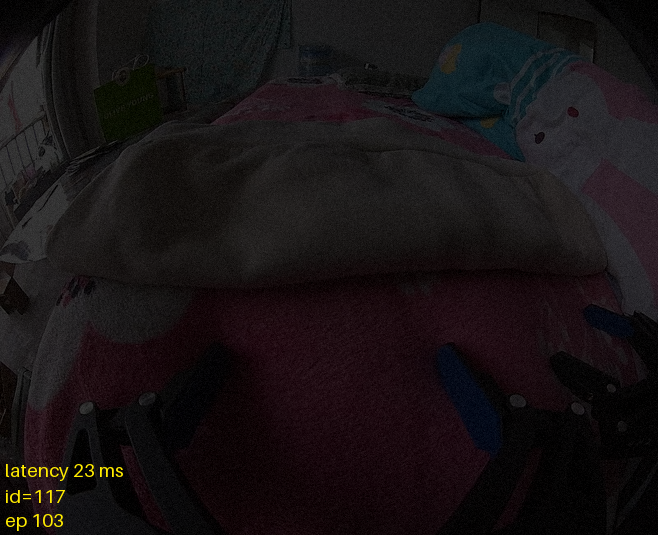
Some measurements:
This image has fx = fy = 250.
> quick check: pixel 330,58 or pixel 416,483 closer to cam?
Pixel 416,483 is nearer.
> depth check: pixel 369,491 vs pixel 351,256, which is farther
Pixel 351,256 sits farther back.
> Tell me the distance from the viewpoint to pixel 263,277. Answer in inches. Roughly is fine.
Looks like 5 inches.
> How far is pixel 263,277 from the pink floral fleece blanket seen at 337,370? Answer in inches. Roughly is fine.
Looks like 2 inches.
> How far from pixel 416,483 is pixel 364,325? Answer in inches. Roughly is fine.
approx 3 inches
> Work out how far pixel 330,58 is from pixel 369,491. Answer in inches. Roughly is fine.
Estimated: 92 inches.
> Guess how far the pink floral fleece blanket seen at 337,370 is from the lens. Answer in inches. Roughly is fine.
It's about 4 inches away.
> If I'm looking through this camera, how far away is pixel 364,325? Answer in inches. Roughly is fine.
That's 5 inches.
